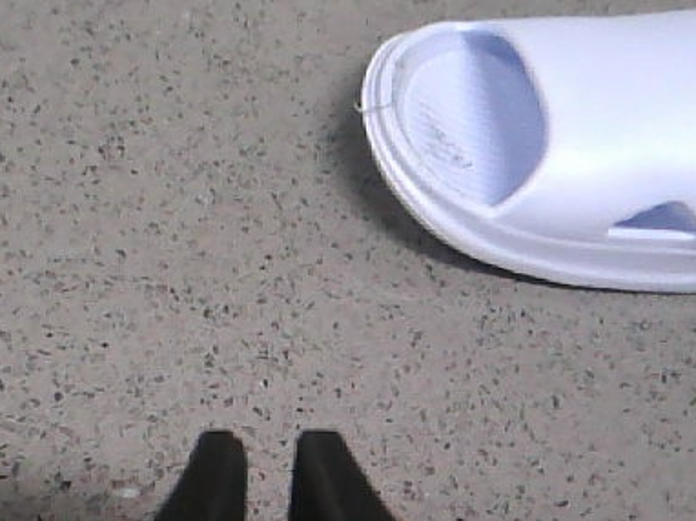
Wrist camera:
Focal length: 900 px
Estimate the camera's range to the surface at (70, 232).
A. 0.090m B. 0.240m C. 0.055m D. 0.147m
B.
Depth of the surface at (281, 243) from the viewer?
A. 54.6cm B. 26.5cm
B.
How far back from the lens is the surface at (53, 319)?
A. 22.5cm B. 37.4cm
A.
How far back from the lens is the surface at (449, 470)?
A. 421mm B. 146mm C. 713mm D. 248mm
D.
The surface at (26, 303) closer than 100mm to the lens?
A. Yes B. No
B.
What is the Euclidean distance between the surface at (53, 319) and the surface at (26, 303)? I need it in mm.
8mm
